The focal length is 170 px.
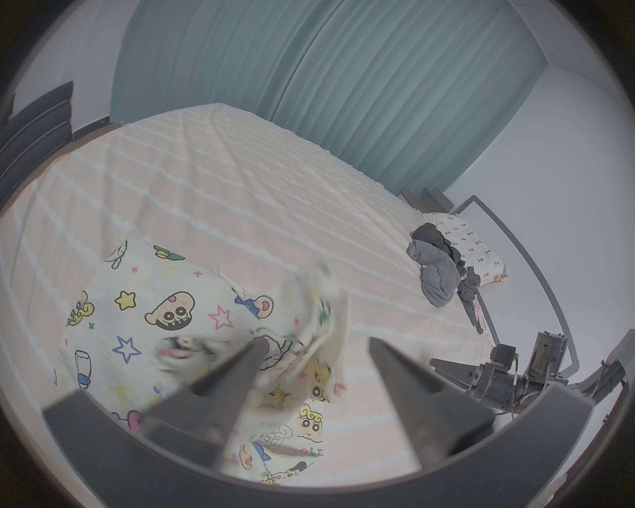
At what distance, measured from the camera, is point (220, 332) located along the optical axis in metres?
0.13

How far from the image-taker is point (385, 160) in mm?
1257

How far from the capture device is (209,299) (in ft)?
0.52

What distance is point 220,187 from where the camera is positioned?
1.083 feet

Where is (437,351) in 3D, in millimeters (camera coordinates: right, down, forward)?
(320, 257, 356)

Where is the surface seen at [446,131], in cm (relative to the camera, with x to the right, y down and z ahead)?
(108.8, -102.9, 101.6)

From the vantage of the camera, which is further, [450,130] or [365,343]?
[450,130]

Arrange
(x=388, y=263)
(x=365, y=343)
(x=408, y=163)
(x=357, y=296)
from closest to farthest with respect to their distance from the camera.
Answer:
1. (x=365, y=343)
2. (x=357, y=296)
3. (x=388, y=263)
4. (x=408, y=163)

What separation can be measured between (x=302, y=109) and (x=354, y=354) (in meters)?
1.40

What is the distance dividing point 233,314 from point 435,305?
580mm

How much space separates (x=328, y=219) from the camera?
46.6 centimetres

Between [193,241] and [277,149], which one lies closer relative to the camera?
[193,241]

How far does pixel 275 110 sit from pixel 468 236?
5.383 ft

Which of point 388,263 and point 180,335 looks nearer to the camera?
point 180,335

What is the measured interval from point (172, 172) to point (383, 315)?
55.4 centimetres

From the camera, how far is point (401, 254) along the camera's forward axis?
0.56 meters

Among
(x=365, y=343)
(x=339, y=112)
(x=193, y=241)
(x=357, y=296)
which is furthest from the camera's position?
(x=339, y=112)

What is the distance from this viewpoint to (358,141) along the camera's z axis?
1156 mm

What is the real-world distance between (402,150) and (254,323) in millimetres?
1576

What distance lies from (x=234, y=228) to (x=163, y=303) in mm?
179

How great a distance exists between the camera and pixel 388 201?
94.9cm

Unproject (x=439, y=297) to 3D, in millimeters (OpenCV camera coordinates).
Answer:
(390, 136, 466)

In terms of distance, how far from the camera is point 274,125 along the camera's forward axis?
2.782 ft
